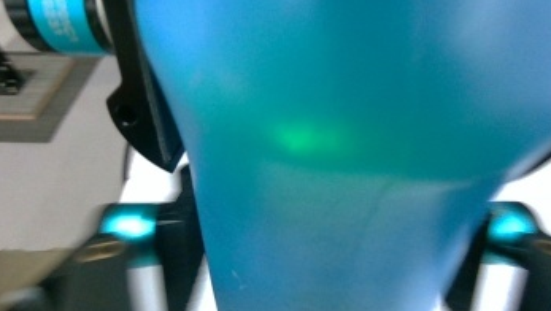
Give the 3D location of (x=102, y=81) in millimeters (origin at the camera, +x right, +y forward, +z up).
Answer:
(-894, 1767, 382)

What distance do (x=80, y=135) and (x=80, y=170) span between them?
8.65 inches

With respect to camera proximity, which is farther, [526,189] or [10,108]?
[10,108]

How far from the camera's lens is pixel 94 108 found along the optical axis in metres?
1.607

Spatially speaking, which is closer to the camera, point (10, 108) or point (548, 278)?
point (548, 278)

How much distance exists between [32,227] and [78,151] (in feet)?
1.218

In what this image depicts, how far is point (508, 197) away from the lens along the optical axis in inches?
12.29

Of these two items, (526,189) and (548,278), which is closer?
(548,278)

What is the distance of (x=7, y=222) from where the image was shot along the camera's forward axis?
1.166 meters

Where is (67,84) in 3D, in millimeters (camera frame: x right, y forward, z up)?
(-1068, 1750, 363)

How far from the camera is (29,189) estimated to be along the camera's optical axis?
1272mm

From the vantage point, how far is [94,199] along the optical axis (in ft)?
4.048

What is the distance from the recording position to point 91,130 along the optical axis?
59.09 inches

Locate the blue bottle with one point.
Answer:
(346, 130)

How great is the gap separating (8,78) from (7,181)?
0.580 meters

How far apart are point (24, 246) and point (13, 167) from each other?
1.389 ft

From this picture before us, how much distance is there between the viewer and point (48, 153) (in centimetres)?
140.4

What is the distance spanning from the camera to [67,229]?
3.755 ft
